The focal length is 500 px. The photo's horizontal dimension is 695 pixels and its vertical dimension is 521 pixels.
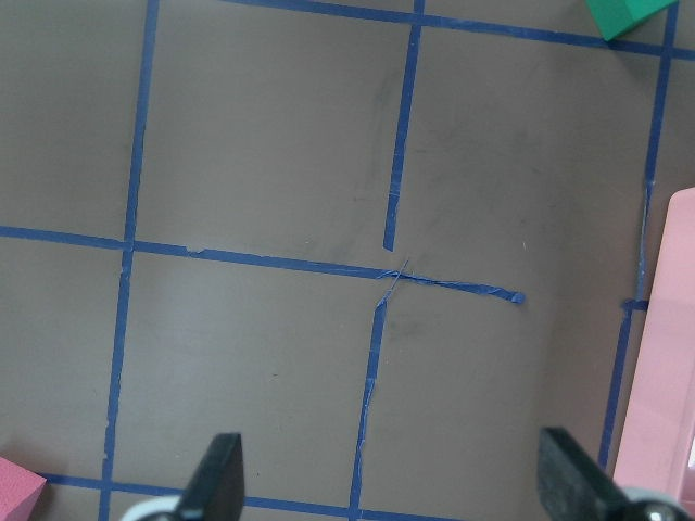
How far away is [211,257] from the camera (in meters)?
0.473

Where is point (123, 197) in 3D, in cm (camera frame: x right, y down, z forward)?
(-21.0, -6.1, 46.8)

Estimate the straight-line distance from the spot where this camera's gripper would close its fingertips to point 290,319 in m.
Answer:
0.324

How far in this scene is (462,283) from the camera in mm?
476

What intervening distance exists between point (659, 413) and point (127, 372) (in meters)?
0.482

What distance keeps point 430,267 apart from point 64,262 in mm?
344

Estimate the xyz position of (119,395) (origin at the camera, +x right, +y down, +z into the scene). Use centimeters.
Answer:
(-21.9, 12.8, 48.3)

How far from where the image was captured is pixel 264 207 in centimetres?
47.0

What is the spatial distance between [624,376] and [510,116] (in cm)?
27.0

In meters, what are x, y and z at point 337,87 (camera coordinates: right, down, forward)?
(-0.011, -0.161, 0.462)

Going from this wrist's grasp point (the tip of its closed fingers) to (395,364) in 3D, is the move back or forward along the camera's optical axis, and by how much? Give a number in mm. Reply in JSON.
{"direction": "forward", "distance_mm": 321}

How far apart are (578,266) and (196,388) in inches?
14.98

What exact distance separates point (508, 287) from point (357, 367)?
16.2 centimetres

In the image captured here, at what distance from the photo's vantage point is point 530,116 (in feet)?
1.523

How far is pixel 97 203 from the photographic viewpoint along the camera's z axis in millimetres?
469

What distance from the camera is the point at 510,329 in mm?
479

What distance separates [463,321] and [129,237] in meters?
0.323

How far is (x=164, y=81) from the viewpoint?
0.461 metres

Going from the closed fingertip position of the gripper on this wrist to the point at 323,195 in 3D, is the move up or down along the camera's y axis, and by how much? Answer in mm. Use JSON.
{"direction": "up", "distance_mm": 120}

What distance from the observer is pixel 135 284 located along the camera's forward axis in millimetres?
475

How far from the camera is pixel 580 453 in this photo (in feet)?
0.420

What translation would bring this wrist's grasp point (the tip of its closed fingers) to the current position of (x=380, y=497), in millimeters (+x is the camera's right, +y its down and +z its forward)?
(19, 171, 330)
